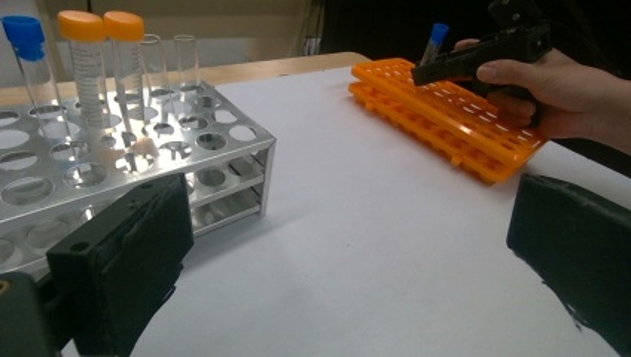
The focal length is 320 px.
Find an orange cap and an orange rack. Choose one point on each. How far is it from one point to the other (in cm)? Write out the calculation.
Orange cap: pixel (79, 23), depth ≈ 17.4 cm
Orange rack: pixel (448, 116), depth ≈ 37.6 cm
Gap across the image ≈ 28.4 cm
Depth gap = 37.6 - 17.4 = 20.2 cm
Straight-line distance = √(gap across the image² + depth gap²) = √(28.4² + 20.2²) = 34.9 cm
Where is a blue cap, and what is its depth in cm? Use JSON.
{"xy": [23, 26], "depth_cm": 16.5}
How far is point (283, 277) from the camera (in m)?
0.22
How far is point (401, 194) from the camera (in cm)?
32.4
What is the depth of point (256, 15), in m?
1.65
